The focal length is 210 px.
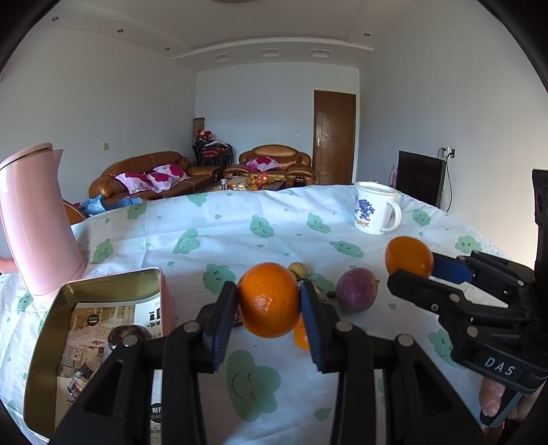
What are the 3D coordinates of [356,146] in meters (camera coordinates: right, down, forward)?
(1.847, -1.837, 3.852)

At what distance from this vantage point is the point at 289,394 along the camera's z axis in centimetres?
13.1

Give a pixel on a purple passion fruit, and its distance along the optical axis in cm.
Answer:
(356, 289), 19.4 cm

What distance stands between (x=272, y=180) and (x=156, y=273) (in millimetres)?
2300

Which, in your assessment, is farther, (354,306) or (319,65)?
(319,65)

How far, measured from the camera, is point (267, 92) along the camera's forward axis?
143.19 inches

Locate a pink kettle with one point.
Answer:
[34, 219]

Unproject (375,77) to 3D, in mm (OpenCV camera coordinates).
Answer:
(1834, -2689, 2474)

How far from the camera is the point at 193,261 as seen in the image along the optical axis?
0.306 m

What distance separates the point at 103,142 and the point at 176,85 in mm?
2134

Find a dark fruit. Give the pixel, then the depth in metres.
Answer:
[117, 335], 0.134 metres

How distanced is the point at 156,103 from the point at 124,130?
36.94 inches

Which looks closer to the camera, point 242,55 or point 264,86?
point 242,55

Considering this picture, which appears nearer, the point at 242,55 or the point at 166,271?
the point at 166,271

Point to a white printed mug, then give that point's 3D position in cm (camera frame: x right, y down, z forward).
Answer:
(375, 212), at (21.6, -4.3, 38.1)

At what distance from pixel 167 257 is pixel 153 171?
2786 millimetres

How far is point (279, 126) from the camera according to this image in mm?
3909

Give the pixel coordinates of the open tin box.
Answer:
[51,342]

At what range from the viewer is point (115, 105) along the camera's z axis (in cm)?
190.3

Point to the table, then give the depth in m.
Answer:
(240, 223), 0.413 m

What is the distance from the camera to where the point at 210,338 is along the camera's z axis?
0.236 feet

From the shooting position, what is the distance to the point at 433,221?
37.7 cm

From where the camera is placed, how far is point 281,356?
6.56 inches
